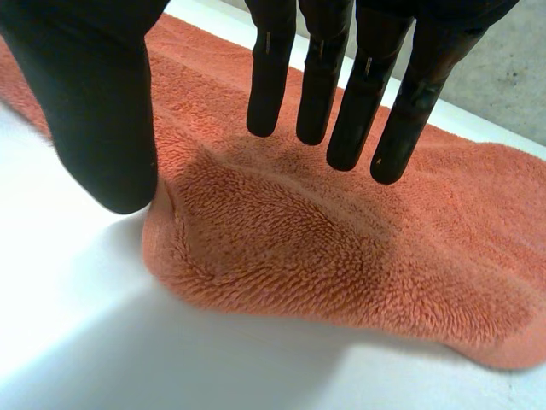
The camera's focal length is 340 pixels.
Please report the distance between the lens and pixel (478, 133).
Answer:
49.3cm
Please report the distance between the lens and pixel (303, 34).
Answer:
69.2cm
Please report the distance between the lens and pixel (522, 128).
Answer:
54.7cm
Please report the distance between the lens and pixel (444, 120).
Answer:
49.4cm
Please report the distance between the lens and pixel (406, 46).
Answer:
60.2cm
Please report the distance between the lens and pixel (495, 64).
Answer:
54.0cm
